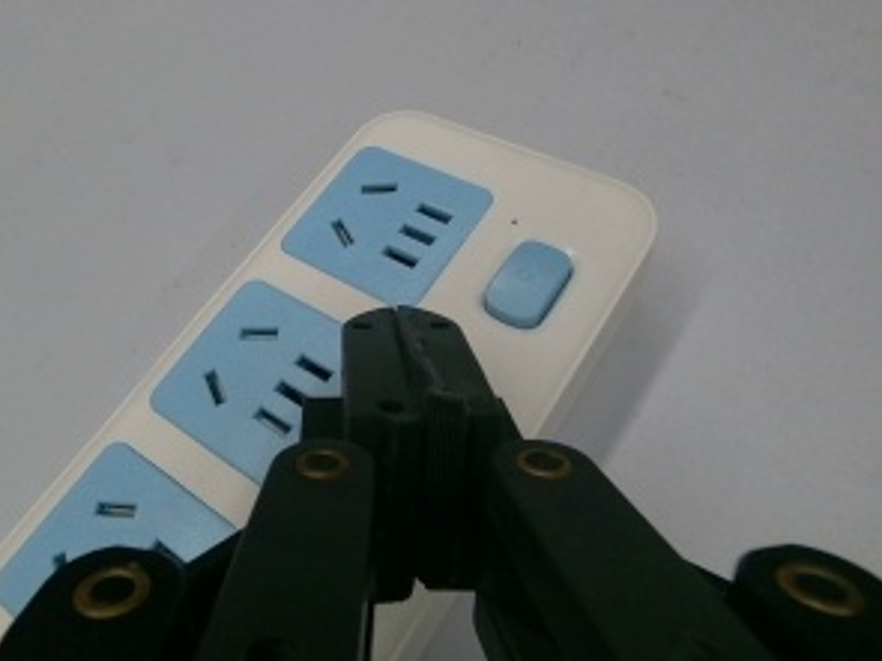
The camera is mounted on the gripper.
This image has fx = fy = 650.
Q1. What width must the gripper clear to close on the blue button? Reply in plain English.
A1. The blue button is approximately 0.5 in in width.

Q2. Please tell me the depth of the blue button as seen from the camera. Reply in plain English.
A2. Looking through the camera, the blue button is about 4.8 in away.

